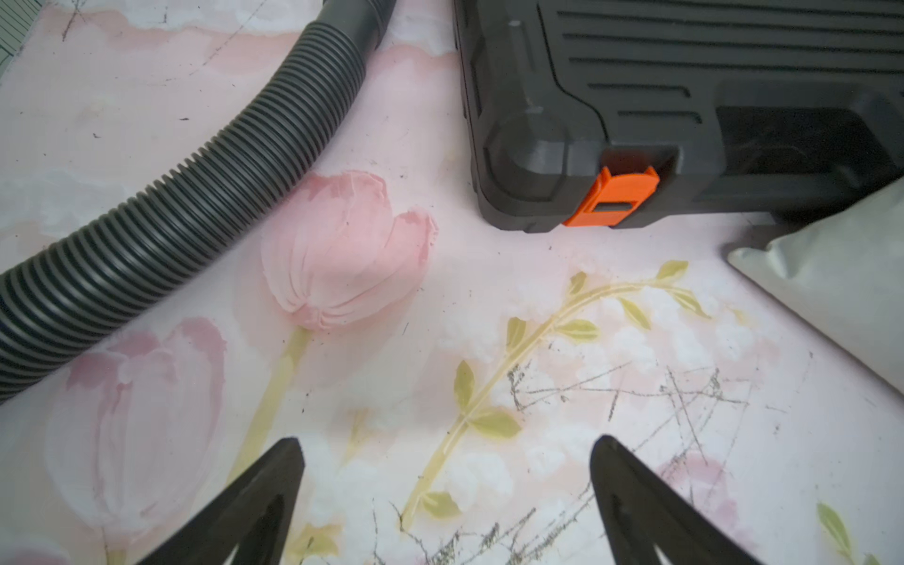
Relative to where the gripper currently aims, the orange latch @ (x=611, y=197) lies 93 millimeters right and 44 millimeters up.
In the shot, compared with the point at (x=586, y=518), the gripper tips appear higher.
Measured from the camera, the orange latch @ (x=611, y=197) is 177 millimeters away.
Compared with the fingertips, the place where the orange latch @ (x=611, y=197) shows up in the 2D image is higher.
